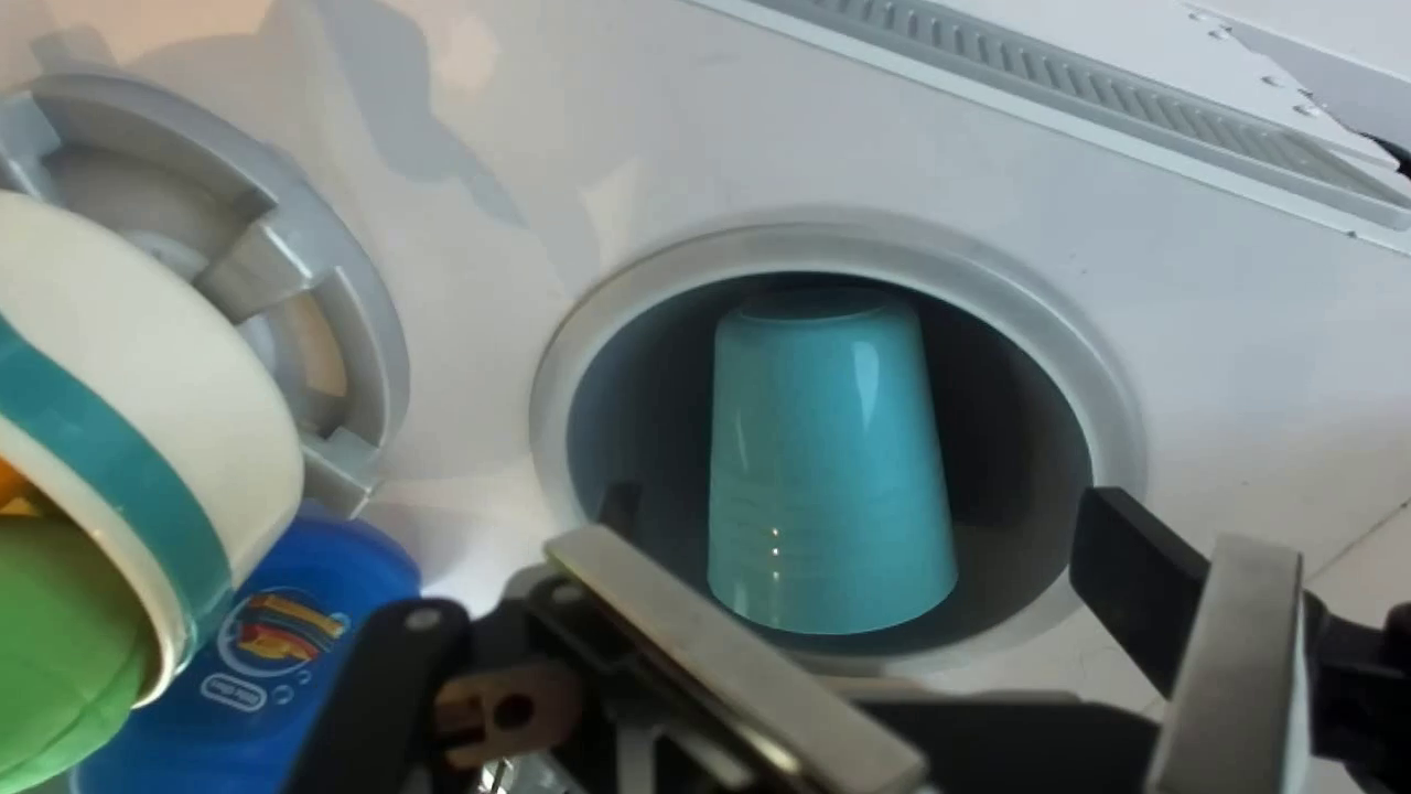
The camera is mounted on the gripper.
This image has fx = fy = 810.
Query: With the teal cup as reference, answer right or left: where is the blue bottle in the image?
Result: left
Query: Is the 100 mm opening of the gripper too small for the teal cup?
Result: no
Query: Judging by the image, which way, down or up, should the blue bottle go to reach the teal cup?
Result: up
